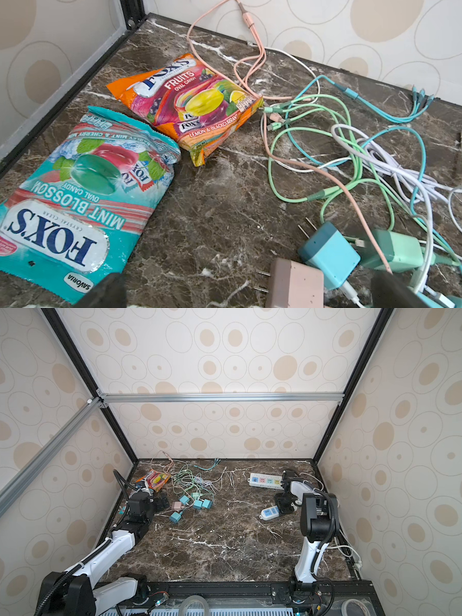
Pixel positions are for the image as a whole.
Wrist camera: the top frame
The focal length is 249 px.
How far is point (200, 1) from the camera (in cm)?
45.7
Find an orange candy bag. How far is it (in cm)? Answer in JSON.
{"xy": [192, 104], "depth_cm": 30.9}
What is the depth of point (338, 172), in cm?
32.4
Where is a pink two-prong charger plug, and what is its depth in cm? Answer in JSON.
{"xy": [296, 289], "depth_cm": 21.4}
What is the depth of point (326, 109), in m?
0.367
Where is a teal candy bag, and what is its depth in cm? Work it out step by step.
Position in the image: (68, 208)
Endpoints: (37, 169), (127, 261)
Apparent size = √((127 − 37)² + (261 − 169)²) = 129 px
True size ≈ 12.5 cm
Depth = focal length × true size ÷ apparent size = 249 × 12.5 ÷ 129 = 24.1 cm
